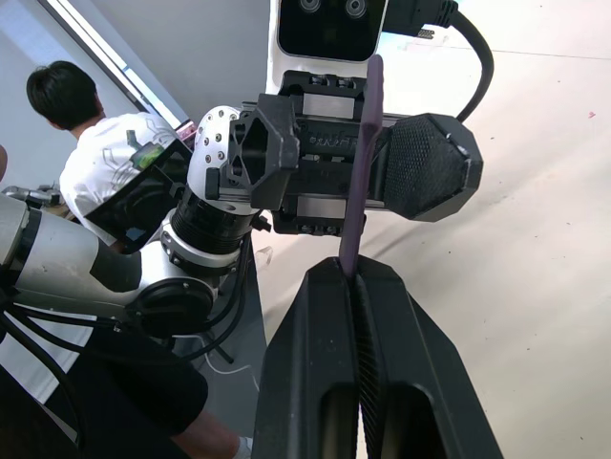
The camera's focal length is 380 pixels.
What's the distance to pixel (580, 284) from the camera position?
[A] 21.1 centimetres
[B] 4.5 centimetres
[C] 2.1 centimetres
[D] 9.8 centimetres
A
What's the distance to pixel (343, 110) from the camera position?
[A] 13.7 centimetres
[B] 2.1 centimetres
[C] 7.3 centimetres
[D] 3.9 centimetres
A
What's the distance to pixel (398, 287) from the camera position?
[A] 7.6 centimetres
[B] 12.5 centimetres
A
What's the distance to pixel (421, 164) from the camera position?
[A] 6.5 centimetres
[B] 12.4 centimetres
B
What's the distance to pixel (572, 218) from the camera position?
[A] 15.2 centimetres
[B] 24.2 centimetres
B
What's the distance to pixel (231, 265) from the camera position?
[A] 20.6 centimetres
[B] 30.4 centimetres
B
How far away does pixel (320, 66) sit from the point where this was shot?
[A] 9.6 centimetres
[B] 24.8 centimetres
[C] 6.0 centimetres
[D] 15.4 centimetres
D
